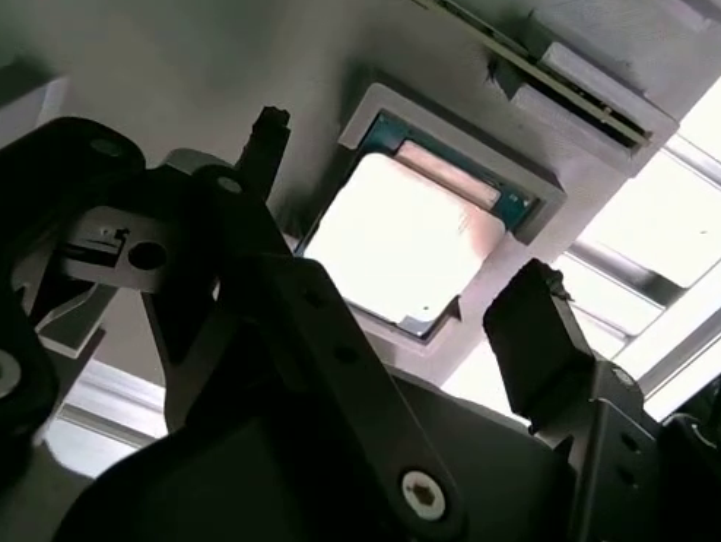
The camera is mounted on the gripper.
(1) Work out how far the bright square cpu at <403, 247> is from the spot at pixel <691, 57>. [centimetres]
Solution: roughly 8.4 centimetres
